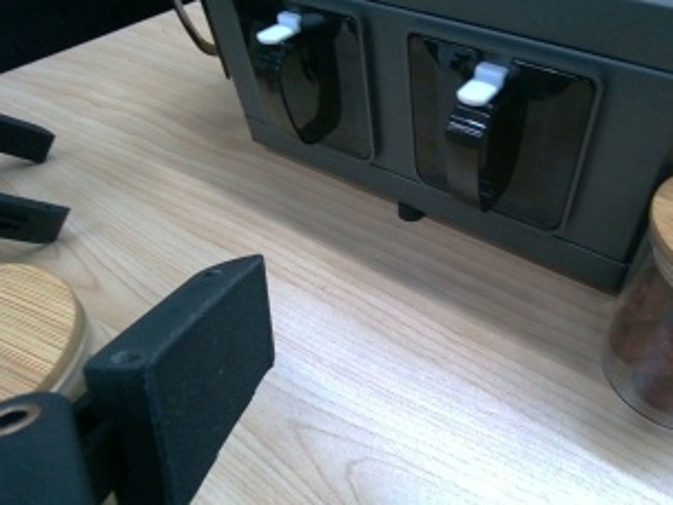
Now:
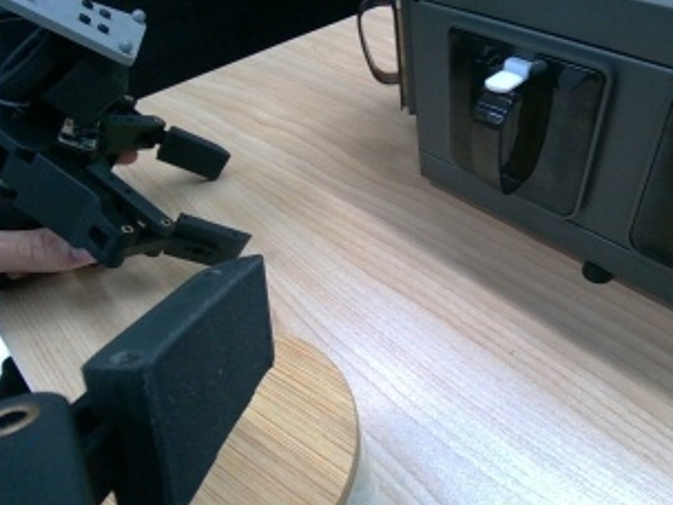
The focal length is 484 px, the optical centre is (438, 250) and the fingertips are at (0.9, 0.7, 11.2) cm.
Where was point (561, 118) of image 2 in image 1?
[342, 67]
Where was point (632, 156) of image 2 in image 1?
[396, 93]
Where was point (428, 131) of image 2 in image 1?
[244, 95]
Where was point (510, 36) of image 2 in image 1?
out of view
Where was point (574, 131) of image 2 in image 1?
[352, 78]
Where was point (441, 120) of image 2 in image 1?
[250, 82]
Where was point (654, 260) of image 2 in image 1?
[436, 188]
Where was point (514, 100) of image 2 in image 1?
[287, 51]
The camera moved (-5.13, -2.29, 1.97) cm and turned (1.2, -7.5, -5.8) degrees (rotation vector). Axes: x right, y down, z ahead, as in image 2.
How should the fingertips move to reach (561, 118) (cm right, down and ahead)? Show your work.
Match in image 1: (342, 67)
Lens distortion: small
With the camera's turn undone = (342, 67) rotated by (-1.2, 7.5, 5.8) degrees = (425, 76)
Shift in x = 425 - 561 = -136 px
Pixels from centre = 425 - 438 = -13 px
Depth = (focal length * move right - pixels from centre * move ahead) / shift = (484 * (-5.13) - (-13) * 1.97) / (-136) = (-2482.92 - (-25.61)) / (-136) = -2457.31 / (-136) = 18.1 cm
Right of the camera = (x - centre x) * depth / focal length = (561 - 438) * 18.1 / 484 = 4.6 cm
Down from the camera = (y - centre y) * depth / focal length = (118 - 250) * 18.1 / 484 = -4.9 cm
From the fingertips = (right, down, depth) - fingertips = (4.6, -4.9, 18.1) - (0.9, 0.7, 11.2) = (3.7, -5.6, 6.9) cm
If I closed now, would that point be between the fingertips? no
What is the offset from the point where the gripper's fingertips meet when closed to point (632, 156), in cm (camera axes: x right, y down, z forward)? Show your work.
Match in image 1: (396, 93)
Lens distortion: small
With the camera's turn undone = (396, 93) rotated by (-1.2, 7.5, 5.8) degrees = (475, 104)
Shift in x = 475 - 632 = -157 px
Pixels from centre = 475 - 438 = 37 px
Depth = (focal length * move right - pixels from centre * move ahead) / shift = (484 * (-5.13) - 37 * 1.97) / (-157) = (-2482.92 - 72.89) / (-157) = -2555.81 / (-157) = 16.3 cm
Right of the camera = (x - centre x) * depth / focal length = (632 - 438) * 16.3 / 484 = 6.5 cm
Down from the camera = (y - centre y) * depth / focal length = (156 - 250) * 16.3 / 484 = -3.2 cm
From the fingertips = (right, down, depth) - fingertips = (6.5, -3.2, 16.3) - (0.9, 0.7, 11.2) = (5.6, -3.9, 5.1) cm
If I closed now, would that point be between the fingertips? no
